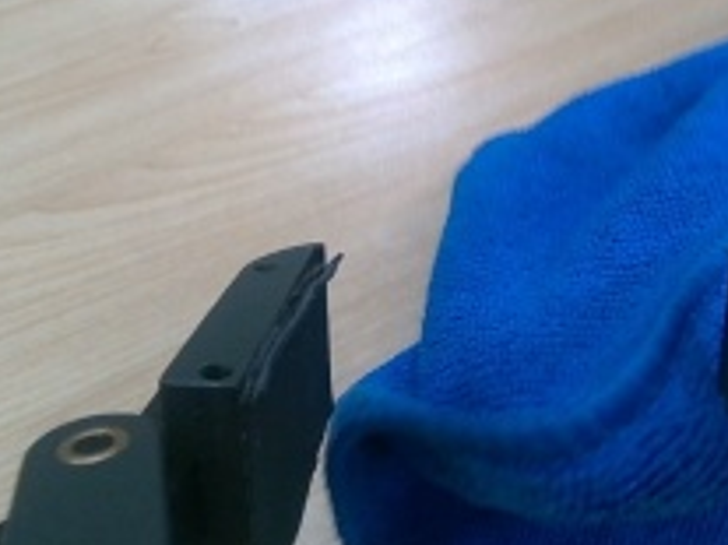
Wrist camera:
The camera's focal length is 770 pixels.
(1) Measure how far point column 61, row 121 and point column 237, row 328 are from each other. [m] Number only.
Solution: 0.183
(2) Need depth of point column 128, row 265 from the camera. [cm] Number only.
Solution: 20.3
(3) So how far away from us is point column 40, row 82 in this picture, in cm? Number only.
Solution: 25.2
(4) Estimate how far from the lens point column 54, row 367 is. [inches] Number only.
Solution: 7.3
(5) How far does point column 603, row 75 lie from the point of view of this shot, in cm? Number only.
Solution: 24.6
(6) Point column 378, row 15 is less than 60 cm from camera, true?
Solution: Yes.
